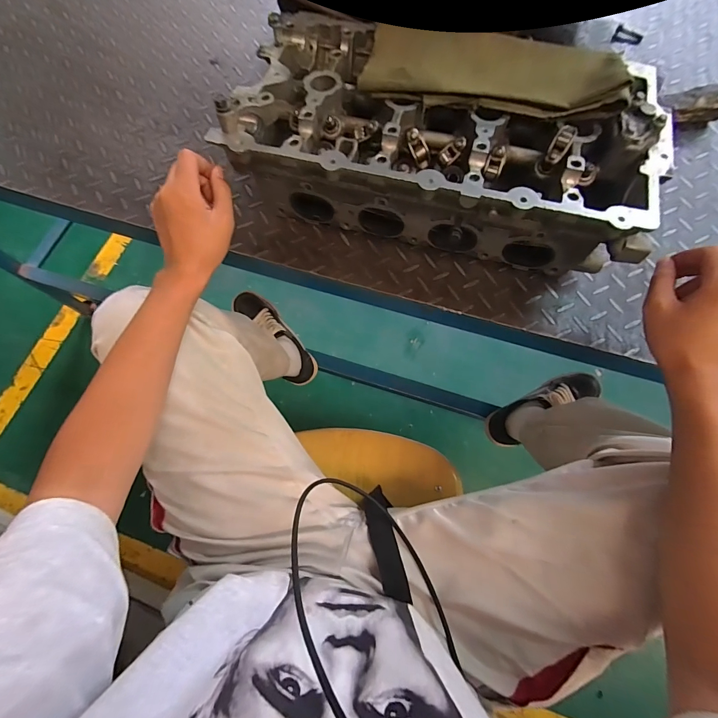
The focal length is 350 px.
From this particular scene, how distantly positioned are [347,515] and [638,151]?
0.523 metres

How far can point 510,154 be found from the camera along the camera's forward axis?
1.267ft

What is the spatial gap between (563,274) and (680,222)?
205 millimetres

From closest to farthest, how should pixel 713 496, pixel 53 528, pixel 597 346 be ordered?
pixel 53 528 → pixel 713 496 → pixel 597 346

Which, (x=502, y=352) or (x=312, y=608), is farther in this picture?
(x=502, y=352)

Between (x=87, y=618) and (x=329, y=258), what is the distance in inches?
16.15

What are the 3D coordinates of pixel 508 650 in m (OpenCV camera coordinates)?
(0.155, 0.302, 0.363)

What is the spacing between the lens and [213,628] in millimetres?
286

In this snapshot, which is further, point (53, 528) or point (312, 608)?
point (312, 608)

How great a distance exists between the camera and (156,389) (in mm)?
357

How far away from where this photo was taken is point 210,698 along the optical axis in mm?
222

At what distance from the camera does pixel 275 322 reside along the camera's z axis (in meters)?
0.815

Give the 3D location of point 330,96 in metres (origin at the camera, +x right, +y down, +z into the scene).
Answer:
(-0.032, -0.292, 0.392)

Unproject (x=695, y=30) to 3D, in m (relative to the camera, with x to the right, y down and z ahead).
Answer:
(0.588, -0.574, 0.614)

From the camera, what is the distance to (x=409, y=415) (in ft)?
3.566

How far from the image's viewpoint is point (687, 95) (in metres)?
0.521

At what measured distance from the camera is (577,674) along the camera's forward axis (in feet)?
1.135

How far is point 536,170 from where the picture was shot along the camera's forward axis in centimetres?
37.9

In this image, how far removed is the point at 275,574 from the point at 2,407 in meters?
1.284

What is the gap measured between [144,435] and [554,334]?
467mm

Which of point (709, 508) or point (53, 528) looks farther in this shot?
point (709, 508)

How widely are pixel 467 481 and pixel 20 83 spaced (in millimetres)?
1330

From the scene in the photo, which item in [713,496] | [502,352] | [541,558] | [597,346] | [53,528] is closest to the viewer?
[53,528]
